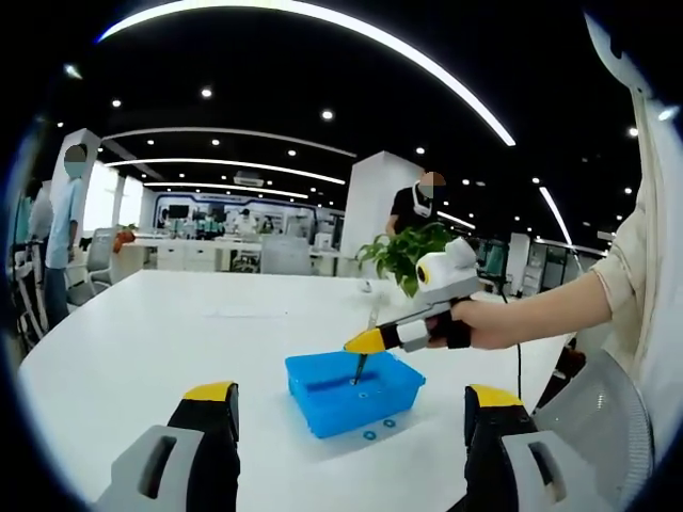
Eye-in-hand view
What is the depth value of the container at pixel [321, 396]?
Approximately 292 millimeters.
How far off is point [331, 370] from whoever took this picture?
Approximately 325 millimeters.
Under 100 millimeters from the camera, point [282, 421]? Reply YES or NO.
NO.
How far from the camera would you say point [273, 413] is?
Approximately 239 millimeters.
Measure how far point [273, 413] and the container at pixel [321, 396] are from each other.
Approximately 77 millimeters.
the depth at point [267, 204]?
Approximately 4938 millimeters.
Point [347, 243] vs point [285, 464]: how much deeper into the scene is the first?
Approximately 3617 millimeters.
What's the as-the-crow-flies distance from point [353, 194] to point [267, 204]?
Approximately 2387 millimeters.
